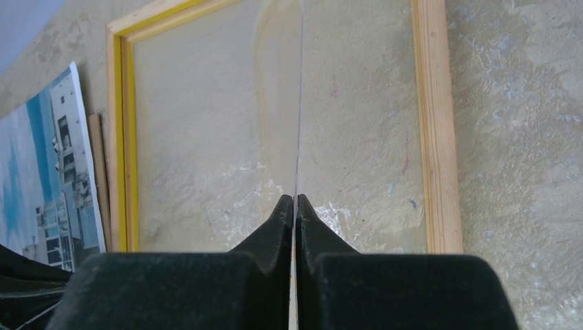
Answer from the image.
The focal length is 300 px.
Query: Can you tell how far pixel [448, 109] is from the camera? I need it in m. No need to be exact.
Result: 0.19 m
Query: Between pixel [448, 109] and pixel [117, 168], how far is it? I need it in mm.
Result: 328 mm
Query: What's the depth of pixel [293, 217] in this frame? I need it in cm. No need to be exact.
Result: 11 cm
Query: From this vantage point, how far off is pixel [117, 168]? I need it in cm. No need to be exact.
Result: 33 cm
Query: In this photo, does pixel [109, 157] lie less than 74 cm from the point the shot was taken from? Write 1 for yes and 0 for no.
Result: 1
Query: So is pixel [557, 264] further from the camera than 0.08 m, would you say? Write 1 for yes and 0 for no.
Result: 1
